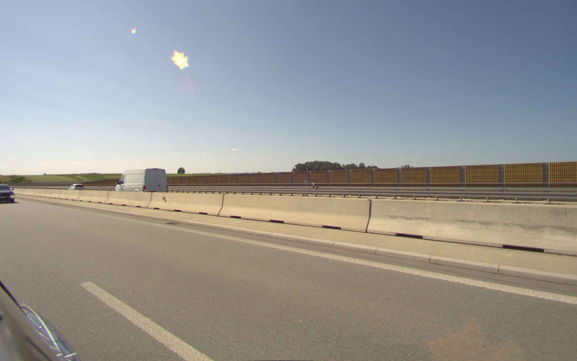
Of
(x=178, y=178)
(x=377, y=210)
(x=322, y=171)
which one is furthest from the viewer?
(x=322, y=171)

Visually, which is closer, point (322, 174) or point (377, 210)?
point (377, 210)

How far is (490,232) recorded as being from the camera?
5735 mm

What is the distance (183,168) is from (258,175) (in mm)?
10831

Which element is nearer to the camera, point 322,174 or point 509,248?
point 509,248

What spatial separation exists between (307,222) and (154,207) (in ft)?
30.6

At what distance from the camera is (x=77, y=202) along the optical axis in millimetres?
22556

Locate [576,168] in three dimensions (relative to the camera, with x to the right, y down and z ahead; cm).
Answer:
(1508, -53, 1548)

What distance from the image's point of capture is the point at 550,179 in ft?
53.1

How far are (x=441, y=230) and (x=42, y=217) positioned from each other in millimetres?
16723

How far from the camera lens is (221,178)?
35230 mm

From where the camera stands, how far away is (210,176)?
36.7 m

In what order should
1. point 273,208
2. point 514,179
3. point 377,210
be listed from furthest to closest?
point 514,179 > point 273,208 > point 377,210

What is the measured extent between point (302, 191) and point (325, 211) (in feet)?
56.9

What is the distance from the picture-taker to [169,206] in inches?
546

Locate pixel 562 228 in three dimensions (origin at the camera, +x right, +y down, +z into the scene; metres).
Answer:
(4.75, 0.81, 5.11)

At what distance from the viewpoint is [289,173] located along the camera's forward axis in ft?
92.8

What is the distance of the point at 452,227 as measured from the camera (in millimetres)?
6195

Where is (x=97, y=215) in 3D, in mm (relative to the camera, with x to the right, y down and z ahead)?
(-9158, 1698, 14693)

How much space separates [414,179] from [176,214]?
628 inches

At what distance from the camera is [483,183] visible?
18190 millimetres

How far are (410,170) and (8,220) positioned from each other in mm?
22360

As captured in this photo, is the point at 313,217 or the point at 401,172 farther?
the point at 401,172
